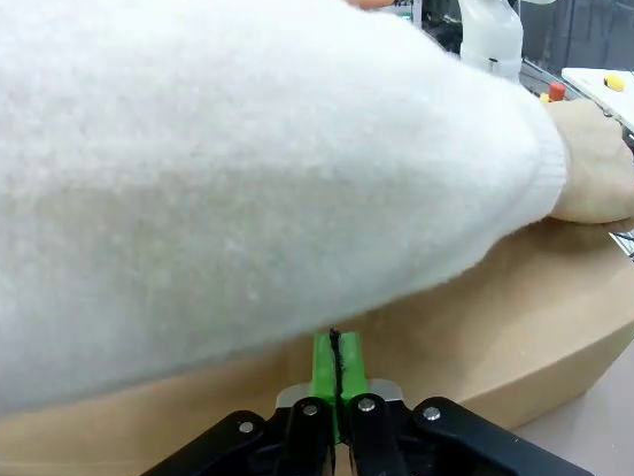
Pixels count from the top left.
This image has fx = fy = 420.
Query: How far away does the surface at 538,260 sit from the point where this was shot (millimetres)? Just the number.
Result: 199
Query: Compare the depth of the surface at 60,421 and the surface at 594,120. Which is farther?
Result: surface at 594,120
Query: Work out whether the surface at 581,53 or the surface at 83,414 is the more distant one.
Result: surface at 581,53
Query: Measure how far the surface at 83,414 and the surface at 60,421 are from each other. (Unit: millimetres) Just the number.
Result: 12
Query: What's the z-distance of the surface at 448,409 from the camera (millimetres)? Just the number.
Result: 96
